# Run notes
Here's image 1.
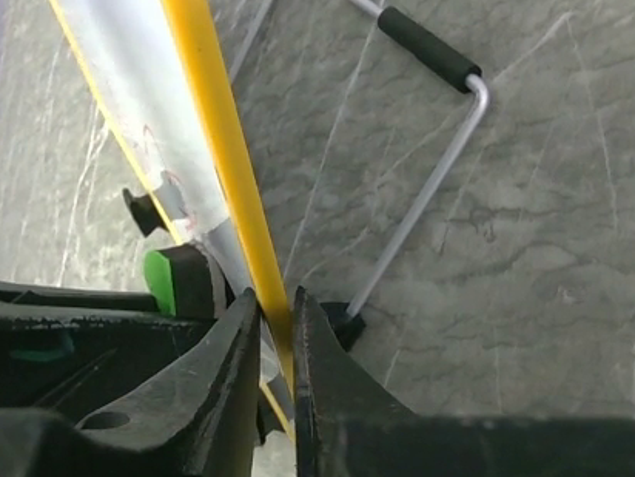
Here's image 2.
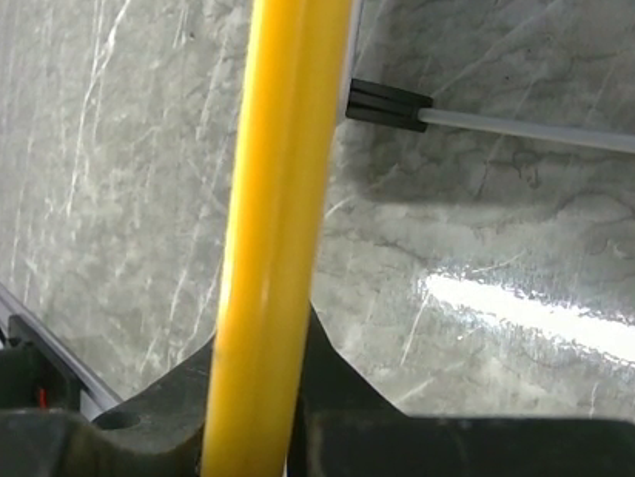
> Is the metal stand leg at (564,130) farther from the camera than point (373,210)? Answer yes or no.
No.
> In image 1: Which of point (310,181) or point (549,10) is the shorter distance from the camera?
Point (549,10).
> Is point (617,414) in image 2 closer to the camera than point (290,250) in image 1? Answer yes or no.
Yes.
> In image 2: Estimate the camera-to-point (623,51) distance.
169 millimeters.
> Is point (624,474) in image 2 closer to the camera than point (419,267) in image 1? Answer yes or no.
Yes.
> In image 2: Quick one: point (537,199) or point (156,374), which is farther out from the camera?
Point (156,374).
